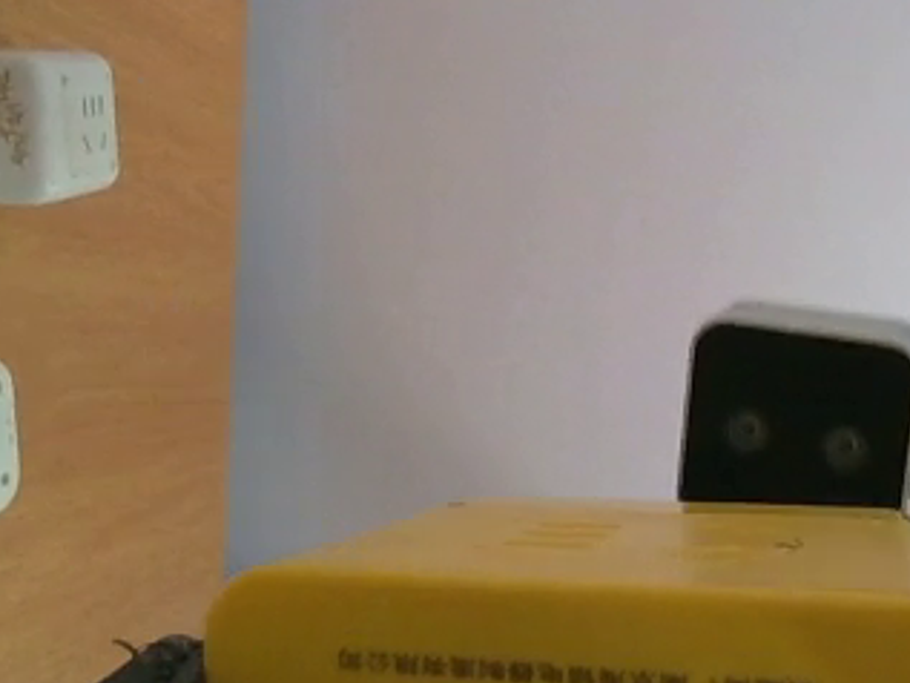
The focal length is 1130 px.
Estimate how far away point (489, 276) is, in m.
0.793
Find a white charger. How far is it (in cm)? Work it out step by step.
Position in the image: (12, 127)
Edges: (10, 50), (10, 202)
Size in pixels = 202 - 50 = 152 px
Actual size ≈ 5.6 cm
Depth = focal length × actual size / size in pixels = 1130 × 5.6 / 152 = 41.6 cm
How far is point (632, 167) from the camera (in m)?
0.792
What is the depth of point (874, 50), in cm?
78.7
